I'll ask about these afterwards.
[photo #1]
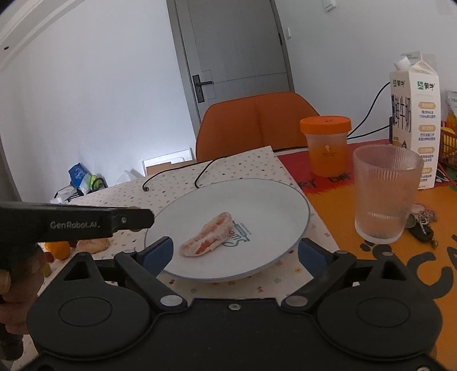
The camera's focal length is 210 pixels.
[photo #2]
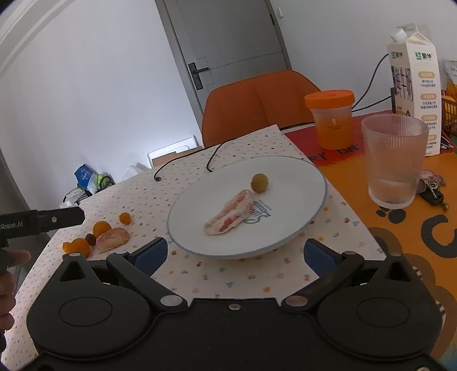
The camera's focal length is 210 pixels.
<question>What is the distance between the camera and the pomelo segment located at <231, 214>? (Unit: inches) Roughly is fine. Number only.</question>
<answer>10</answer>
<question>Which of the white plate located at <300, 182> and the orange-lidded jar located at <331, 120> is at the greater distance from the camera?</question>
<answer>orange-lidded jar</answer>
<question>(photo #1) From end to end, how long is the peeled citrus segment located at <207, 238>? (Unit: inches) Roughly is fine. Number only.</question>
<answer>3</answer>
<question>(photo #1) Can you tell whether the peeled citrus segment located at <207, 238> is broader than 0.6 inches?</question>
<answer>Yes.</answer>
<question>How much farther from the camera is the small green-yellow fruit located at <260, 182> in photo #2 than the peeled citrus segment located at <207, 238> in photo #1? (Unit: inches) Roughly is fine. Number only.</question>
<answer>2</answer>
